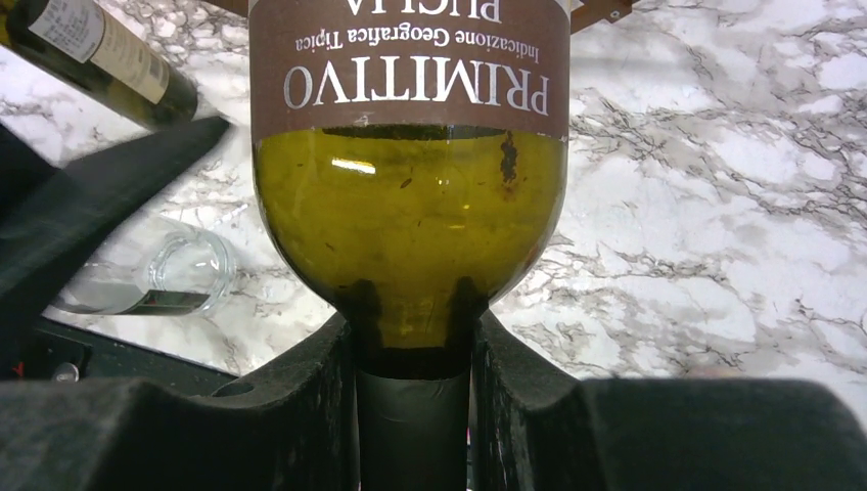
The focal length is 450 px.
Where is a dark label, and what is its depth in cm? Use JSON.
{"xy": [362, 61], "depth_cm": 7.4}
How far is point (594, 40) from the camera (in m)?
0.464
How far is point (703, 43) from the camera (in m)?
0.450
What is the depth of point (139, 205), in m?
0.125
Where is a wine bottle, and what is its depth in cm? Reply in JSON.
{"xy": [410, 89], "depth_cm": 7.5}
